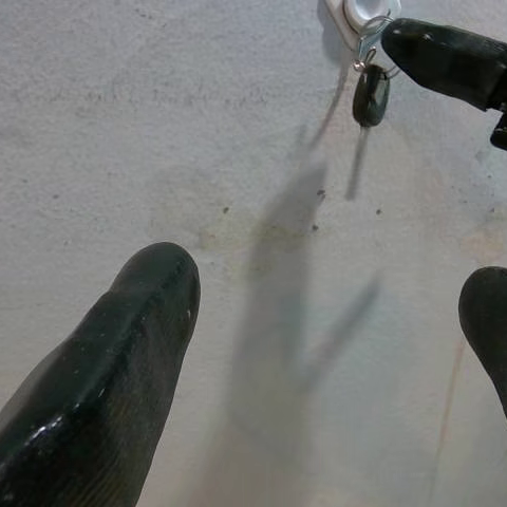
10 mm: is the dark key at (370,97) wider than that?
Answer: Yes
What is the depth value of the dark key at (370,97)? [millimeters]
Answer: 259
